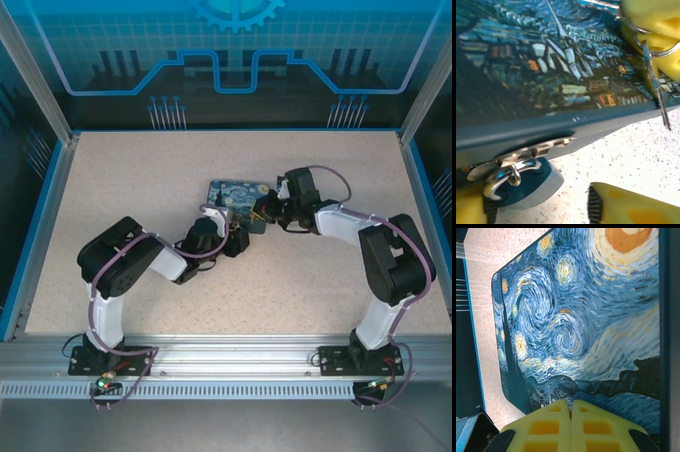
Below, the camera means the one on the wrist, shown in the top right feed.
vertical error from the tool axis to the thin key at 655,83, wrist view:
1.9 inches up
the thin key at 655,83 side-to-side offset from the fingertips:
1.5 inches to the right
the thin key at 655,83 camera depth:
2.9 inches
